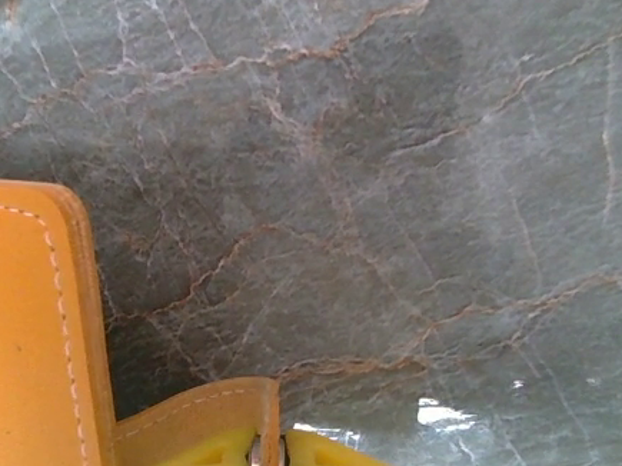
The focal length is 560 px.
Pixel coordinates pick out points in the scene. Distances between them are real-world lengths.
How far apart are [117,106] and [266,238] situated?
0.033 meters

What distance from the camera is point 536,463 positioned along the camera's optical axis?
10.1 cm

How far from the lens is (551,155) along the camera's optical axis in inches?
3.51

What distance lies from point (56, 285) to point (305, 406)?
50mm

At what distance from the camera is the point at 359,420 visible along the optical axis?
10.2cm

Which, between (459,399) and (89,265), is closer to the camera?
(89,265)

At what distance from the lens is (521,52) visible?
0.086 meters

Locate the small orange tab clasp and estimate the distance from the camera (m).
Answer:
(200,419), 0.097 m

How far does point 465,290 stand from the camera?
95 mm

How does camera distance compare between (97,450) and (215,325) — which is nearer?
(97,450)

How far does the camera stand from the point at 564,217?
91 millimetres

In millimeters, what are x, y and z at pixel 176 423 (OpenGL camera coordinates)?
(-24, -34, -96)

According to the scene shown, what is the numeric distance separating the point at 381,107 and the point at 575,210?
0.114ft

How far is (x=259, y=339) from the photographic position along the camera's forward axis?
100 mm

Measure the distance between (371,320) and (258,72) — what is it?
46 mm

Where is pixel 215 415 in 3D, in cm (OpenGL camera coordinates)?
(-1.7, -3.2, -9.7)

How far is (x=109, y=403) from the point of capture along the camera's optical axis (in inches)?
3.20
